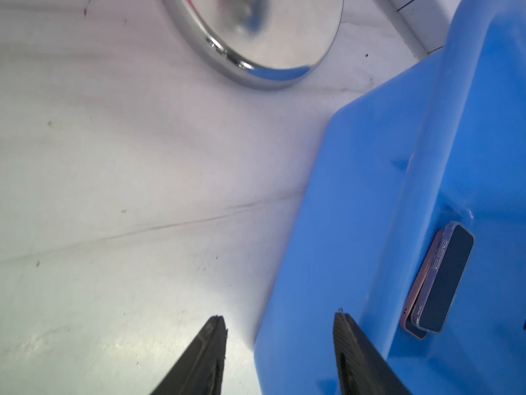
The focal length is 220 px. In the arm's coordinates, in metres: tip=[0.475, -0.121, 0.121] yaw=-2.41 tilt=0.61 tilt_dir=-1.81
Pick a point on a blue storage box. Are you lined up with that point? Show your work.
Blue storage box: at (419, 154)
Where the gripper would land, going straight down: (210, 247)
Error right in the image ≈ 0.067 m
Error up in the image ≈ 0.067 m
Image right, in the arm's axes = (cos(yaw), sin(yaw)) = (cos(-2.41), sin(-2.41)) = (-0.744, -0.668)
Image up, in the arm's axes = (-sin(yaw), cos(yaw)) = (0.668, -0.744)
Move = error right * image right + error up * image up = 0.067 * (-0.744, -0.668) + 0.067 * (0.668, -0.744) = (-0.005, -0.095) m
Target = tip + move = (0.475, -0.121) + (-0.005, -0.095) = (0.470, -0.216) m
Length of the move = sqrt((-0.005)^2 + (-0.095)^2) = 0.095 m
Lined up (within 0.02 m)? 0.095 >= 0.02, so no
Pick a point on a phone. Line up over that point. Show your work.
Phone: at (437, 295)
Where the gripper would land, going straight down: (210, 247)
Error right in the image ≈ 0.287 m
Error up in the image ≈ -0.102 m
Image right, in the arm's axes = (cos(yaw), sin(yaw)) = (cos(-2.41), sin(-2.41)) = (-0.744, -0.668)
Image up, in the arm's axes = (-sin(yaw), cos(yaw)) = (0.668, -0.744)
Move = error right * image right + error up * image up = 0.287 * (-0.744, -0.668) + (-0.102) * (0.668, -0.744) = (-0.282, -0.116) m
Target = tip + move = (0.475, -0.121) + (-0.282, -0.116) = (0.193, -0.237) m
Length of the move = sqrt((-0.282)^2 + (-0.116)^2) = 0.305 m
Lined up already (within 0.02 m)? 0.305 >= 0.02, so no
